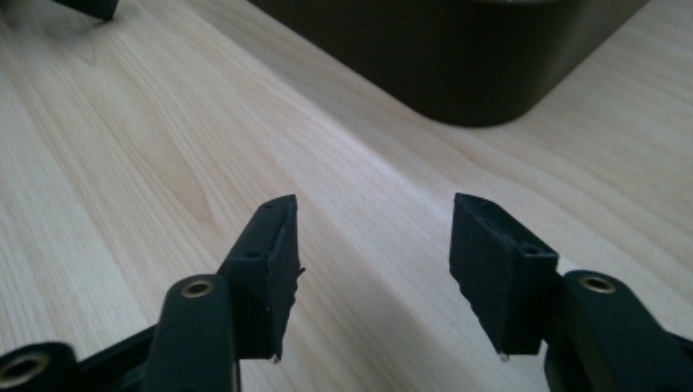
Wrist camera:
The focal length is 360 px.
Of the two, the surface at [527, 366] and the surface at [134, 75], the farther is the surface at [134, 75].
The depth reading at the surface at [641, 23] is 21.6 centimeters.
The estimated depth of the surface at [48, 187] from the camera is 16.7 centimeters.
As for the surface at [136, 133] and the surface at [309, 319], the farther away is the surface at [136, 133].
